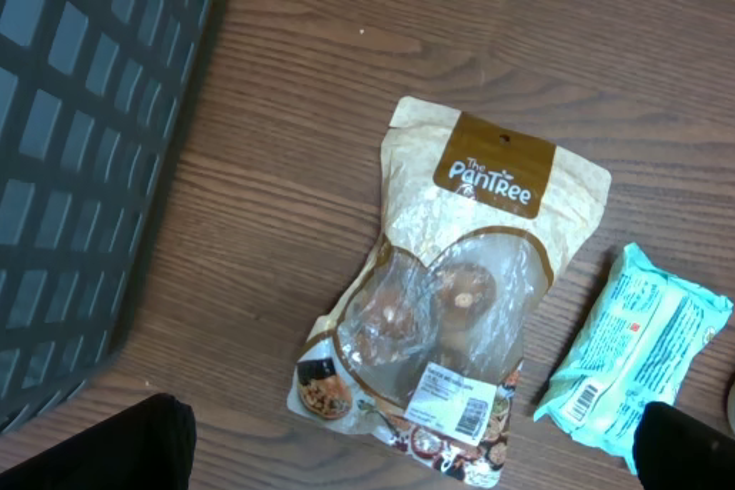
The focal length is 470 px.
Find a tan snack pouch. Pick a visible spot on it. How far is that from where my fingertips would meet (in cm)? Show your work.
Where the fingertips would meet: pixel (405, 422), depth ≈ 9.5 cm
Tan snack pouch: pixel (406, 373), depth ≈ 28.3 cm
Forward = object depth - fingertip depth = 28.3 - 9.5 = 18.8 cm
Right of the fingertips ≈ -0.1 cm
Down from the fingertips ≈ 3.6 cm
Distance = √(forward² + right² + down²) = √(18.8² + (-0.1)² + 3.6²) = 19.1 cm
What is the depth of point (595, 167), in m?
0.315
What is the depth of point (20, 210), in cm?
17.8
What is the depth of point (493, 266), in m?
0.286
